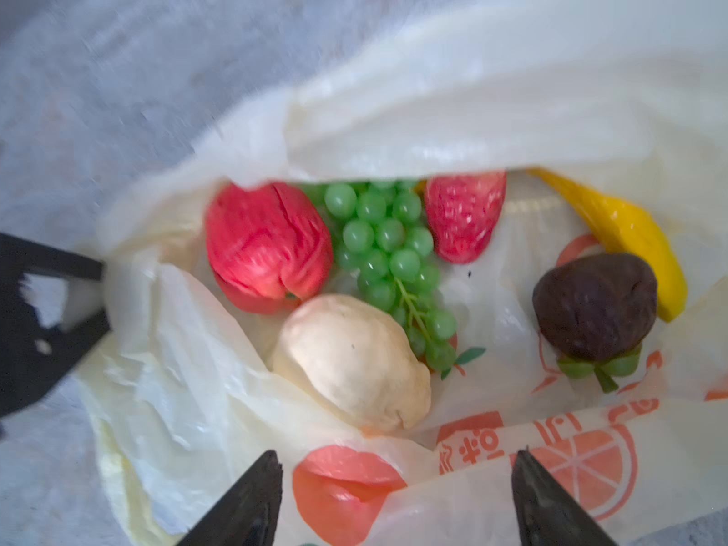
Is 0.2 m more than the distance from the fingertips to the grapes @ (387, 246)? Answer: yep
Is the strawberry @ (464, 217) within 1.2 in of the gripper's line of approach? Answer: nope
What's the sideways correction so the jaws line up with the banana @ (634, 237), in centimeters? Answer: right: 15.1 cm
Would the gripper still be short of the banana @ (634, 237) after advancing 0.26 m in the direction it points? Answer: nope
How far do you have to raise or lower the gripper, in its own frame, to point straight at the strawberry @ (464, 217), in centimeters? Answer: up: 4.2 cm
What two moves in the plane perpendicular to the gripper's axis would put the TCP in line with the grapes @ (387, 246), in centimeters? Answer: left: 0.1 cm; up: 2.8 cm
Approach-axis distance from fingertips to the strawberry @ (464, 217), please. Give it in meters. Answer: 0.124 m
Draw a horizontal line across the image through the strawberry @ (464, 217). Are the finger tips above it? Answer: nope
